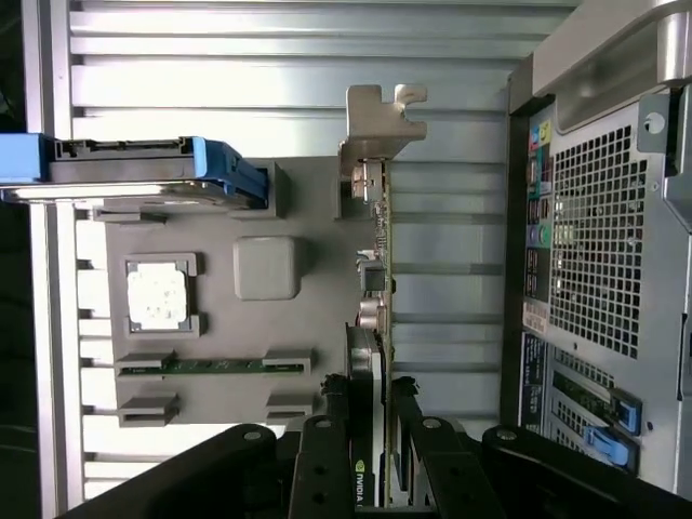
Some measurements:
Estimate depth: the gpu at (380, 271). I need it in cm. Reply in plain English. The distance between the lens and the gpu at (380, 271) is 15.5 centimetres.
